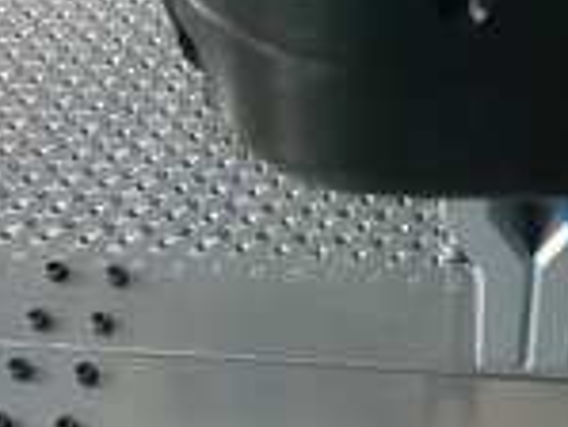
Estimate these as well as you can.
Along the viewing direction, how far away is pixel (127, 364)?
About 55.3 centimetres
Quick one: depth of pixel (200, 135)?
About 66.2 centimetres
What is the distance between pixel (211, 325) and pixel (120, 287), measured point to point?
About 5.4 centimetres
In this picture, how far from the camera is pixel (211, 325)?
About 56.5 centimetres
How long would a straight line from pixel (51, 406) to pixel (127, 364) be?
About 3.9 centimetres
